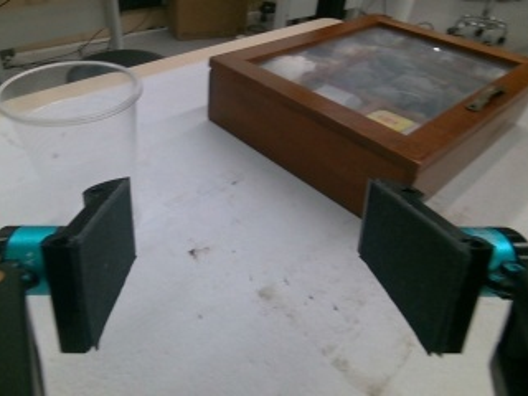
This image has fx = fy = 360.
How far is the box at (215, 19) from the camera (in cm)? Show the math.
True size ~ 54.5 cm
Edges: (169, 19), (246, 19)
Size in the image = 246 - 169 = 77 px
Depth = focal length * true size / size in the image = 360 * 54.5 / 77 = 254.8 cm
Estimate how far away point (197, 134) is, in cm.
32.8
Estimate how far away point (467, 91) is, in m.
0.298
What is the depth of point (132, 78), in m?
0.192
